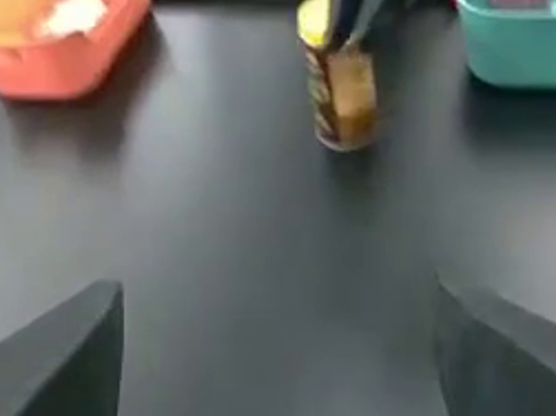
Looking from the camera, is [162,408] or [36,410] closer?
[36,410]

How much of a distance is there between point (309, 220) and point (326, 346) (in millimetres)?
107

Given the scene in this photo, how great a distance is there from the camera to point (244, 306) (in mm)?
481

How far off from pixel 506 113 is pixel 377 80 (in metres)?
0.11

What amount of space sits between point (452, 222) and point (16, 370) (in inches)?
17.86

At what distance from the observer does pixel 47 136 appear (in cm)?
64.7

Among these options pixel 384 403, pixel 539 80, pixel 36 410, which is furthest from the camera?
pixel 539 80

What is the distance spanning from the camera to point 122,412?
43.9 cm

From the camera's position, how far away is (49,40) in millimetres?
617

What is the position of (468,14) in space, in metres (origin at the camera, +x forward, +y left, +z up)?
(0.539, -0.139, 0.144)

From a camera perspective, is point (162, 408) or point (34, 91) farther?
point (34, 91)

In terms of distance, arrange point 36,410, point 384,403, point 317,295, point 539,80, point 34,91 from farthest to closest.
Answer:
point 34,91 > point 539,80 > point 317,295 > point 384,403 > point 36,410

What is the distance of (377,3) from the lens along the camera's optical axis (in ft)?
1.17

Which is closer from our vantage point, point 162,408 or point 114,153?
point 162,408

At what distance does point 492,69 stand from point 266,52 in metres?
0.21

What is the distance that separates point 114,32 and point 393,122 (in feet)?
0.96

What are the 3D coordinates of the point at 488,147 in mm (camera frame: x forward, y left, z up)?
(548, -155, 46)

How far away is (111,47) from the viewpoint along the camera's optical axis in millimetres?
691

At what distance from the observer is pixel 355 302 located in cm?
46.9

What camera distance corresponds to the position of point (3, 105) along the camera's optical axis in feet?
2.28

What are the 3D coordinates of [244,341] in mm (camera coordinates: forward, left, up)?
(461, 23, -85)

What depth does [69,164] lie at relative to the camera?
0.61 metres

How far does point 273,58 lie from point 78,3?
0.25m
